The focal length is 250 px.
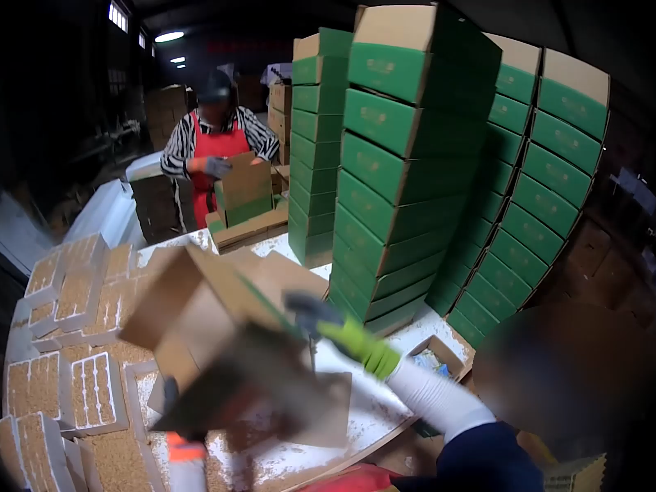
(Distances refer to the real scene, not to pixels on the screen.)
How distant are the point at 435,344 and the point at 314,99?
0.808m

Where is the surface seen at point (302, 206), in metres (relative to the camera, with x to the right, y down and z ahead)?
(-0.090, -0.140, 0.890)

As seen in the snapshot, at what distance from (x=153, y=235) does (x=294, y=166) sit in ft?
6.565

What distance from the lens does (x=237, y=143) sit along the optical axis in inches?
42.77

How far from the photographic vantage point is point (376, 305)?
2.000 feet

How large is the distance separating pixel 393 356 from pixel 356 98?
45.7 cm

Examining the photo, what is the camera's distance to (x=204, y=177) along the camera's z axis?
1.126 metres

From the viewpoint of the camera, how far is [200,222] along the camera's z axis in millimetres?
1248

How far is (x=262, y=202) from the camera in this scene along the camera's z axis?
1.138 m

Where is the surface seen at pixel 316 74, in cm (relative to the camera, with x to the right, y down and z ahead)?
(-2.7, -47.8, 58.0)

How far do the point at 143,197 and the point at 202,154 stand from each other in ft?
4.308

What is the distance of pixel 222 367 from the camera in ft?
0.836

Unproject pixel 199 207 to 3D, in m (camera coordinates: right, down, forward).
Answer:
(-0.682, -0.207, 1.200)

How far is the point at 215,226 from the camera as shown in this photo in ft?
3.888

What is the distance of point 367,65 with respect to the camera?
35.7cm

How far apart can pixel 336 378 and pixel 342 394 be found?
5.4 cm

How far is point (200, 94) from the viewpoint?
2.674ft

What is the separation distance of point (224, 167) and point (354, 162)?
0.763 m
